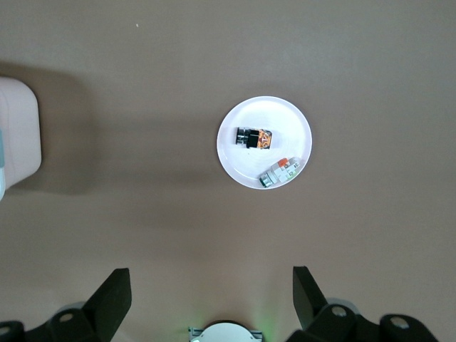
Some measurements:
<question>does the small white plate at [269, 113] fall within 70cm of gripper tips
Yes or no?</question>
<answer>Yes</answer>
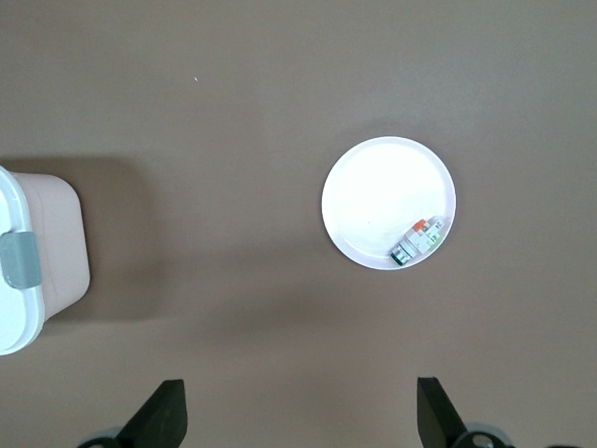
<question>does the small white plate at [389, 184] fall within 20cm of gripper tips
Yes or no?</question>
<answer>No</answer>
